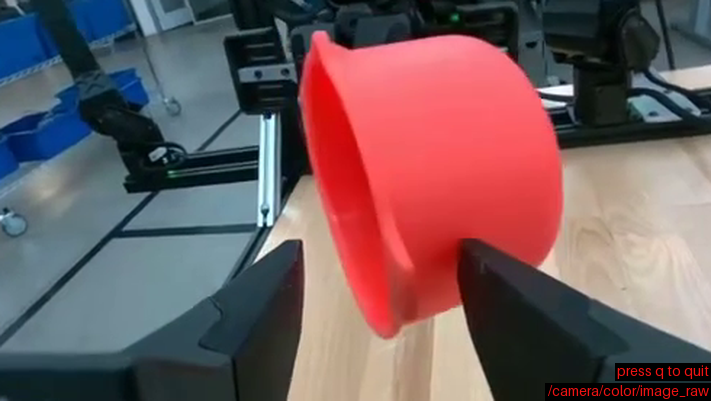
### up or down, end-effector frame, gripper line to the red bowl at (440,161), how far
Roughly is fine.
up by 0.02 m

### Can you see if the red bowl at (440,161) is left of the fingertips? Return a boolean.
false

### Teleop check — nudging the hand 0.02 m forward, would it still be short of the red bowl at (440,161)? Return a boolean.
false

